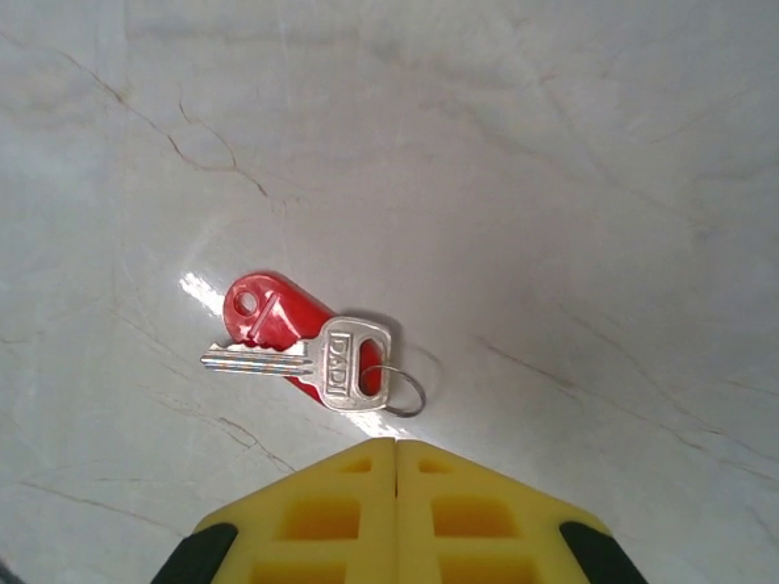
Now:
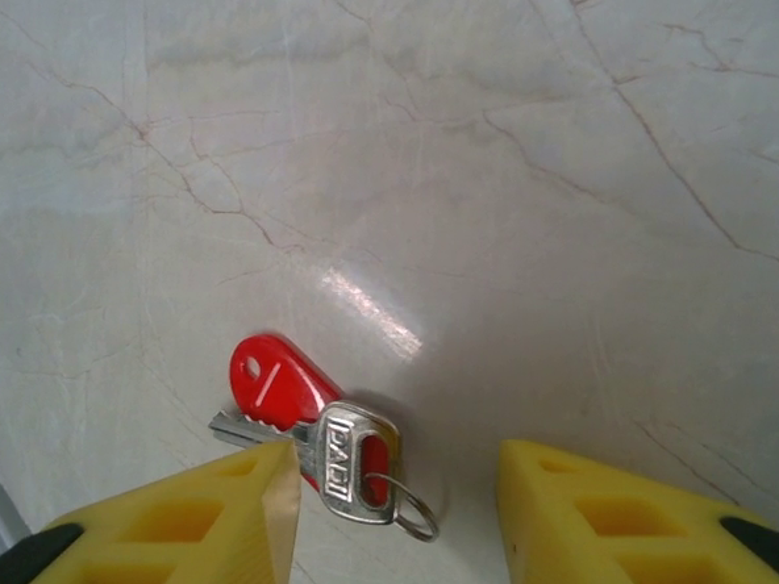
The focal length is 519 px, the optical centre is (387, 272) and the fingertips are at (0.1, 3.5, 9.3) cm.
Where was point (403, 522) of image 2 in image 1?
[390, 409]
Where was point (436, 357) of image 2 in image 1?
[415, 275]
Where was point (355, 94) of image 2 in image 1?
[347, 74]
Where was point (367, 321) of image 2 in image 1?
[357, 253]
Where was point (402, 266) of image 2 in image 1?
[386, 208]
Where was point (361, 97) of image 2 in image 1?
[351, 78]
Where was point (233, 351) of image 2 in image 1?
[226, 291]
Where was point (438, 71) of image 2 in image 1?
[416, 62]
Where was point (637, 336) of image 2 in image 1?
[557, 246]
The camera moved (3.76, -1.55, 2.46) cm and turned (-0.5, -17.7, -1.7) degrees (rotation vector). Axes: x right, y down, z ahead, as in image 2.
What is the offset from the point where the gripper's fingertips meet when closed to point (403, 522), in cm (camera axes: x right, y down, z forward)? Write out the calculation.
In image 1: (390, 409)
Lens distortion: small
With the camera's turn undone = (390, 409) rotated by (0.5, 17.7, 1.7) degrees = (551, 413)
Parallax in x = 551 − 403 = 148 px
Pixels from centre = 551 − 387 = 164 px
Depth = (focal length × move right − pixels from centre × move ahead) ÷ parallax = (519 × 3.76 − 164 × 2.46) ÷ 148 = (1951.44 − 403.44) ÷ 148 = 1548 ÷ 148 = 10.5 cm
Right of the camera = (x − centre x) × depth ÷ focal length = (403 − 387) × 10.5 ÷ 519 = 0.3 cm
Down from the camera = (y − centre y) × depth ÷ focal length = (522 − 272) × 10.5 ÷ 519 = 5.1 cm
Offset = (right, down, depth) − fingertips = (0.3, 5.1, 10.5) − (0.1, 3.5, 9.3) = (0.2, 1.6, 1.2) cm
Between the fingers? no
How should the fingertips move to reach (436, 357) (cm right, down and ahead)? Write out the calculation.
In image 1: (415, 275)
Lens distortion: small
With the camera's turn undone = (415, 275) rotated by (0.5, 17.7, 1.7) degrees = (584, 274)
Parallax in x = 584 − 436 = 148 px
Pixels from centre = 584 − 387 = 197 px
Depth = (focal length × move right − pixels from centre × move ahead) ÷ parallax = (519 × 3.76 − 197 × 2.46) ÷ 148 = (1951.44 − 484.62) ÷ 148 = 1466.82 ÷ 148 = 9.9 cm
Right of the camera = (x − centre x) × depth ÷ focal length = (436 − 387) × 9.9 ÷ 519 = 0.9 cm
Down from the camera = (y − centre y) × depth ÷ focal length = (357 − 272) × 9.9 ÷ 519 = 1.6 cm
Offset = (right, down, depth) − fingertips = (0.9, 1.6, 9.9) − (0.1, 3.5, 9.3) = (0.8, -1.9, 0.6) cm
Between the fingers? maybe
